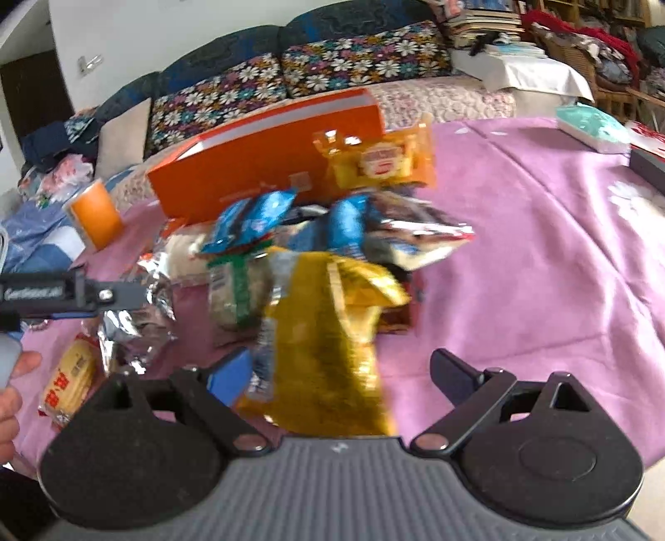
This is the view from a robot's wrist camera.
Distance of the surface at [116, 112] from the lens in inches? Return JSON.
Answer:
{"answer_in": 50.4}
How far from the camera would you say the surface at [258, 23] is in inches? Return JSON.
Answer:
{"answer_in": 48.9}
From where this photo was taken, how far away is the surface at [331, 9] in inches? Return JSON.
Answer:
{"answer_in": 44.5}
Say the depth of the surface at [144, 125]. Use inches. Return JSON.
Answer:
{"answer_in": 48.2}
Which one is farther, camera-wise: the surface at [185, 251] or the surface at [252, 468]? Return JSON.
Answer:
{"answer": "surface at [185, 251]"}
How far from the surface at [232, 262] is the surface at [258, 23] in inches? Return JSON.
Answer:
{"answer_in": 69.4}
Judging from the image, how far is the surface at [144, 125] from the surface at [252, 468] in inches? Return JSON.
Answer:
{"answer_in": 69.1}
Please tell me the depth of the surface at [232, 262] as seen from the camera. Use inches. Return JSON.
Answer:
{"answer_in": 8.9}
